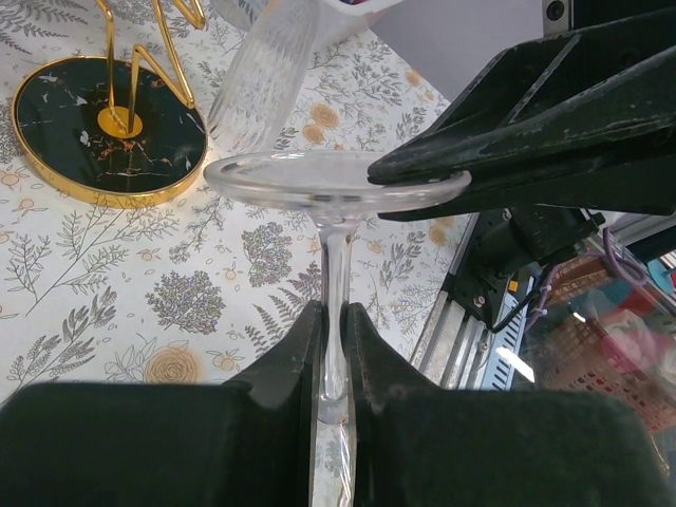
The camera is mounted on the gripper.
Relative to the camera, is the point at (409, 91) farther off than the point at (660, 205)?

Yes

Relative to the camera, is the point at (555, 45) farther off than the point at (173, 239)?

No

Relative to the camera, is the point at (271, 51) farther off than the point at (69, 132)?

No

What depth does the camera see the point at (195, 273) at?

362 mm

